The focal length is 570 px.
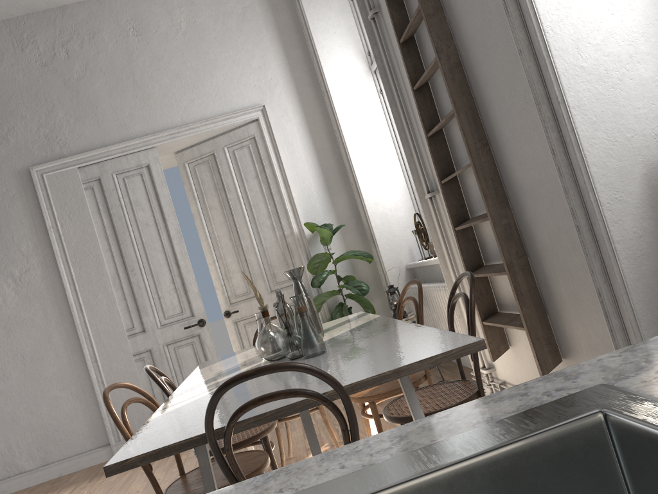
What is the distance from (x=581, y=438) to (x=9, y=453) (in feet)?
20.4

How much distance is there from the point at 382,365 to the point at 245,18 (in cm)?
514

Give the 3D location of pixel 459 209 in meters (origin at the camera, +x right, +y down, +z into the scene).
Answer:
(0.69, -0.22, 3.00)

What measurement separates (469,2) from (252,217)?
3.93 m

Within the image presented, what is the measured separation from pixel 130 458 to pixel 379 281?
449 cm

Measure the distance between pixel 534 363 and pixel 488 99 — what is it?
1287mm

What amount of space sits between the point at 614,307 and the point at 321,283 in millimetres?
3428

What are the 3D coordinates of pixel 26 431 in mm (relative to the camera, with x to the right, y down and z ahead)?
(-2880, 1703, 5417)

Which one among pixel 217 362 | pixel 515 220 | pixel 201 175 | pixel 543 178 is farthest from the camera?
pixel 201 175

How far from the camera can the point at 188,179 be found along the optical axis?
612 centimetres

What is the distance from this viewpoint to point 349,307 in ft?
18.4

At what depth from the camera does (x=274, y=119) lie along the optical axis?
19.3 feet

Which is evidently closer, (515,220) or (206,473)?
(206,473)

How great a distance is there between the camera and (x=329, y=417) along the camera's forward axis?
4.50 meters

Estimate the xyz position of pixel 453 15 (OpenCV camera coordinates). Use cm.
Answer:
(55, -105, 252)

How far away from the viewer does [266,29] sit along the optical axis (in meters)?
5.93

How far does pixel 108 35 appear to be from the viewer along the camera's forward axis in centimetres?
575

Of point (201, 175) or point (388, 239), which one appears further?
point (201, 175)

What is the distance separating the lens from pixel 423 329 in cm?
218

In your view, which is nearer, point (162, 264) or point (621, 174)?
point (621, 174)

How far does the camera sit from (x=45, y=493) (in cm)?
490

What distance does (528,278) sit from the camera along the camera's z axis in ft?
8.17

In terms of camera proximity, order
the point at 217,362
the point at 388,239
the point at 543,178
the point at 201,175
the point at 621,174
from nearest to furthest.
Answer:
1. the point at 621,174
2. the point at 543,178
3. the point at 217,362
4. the point at 388,239
5. the point at 201,175
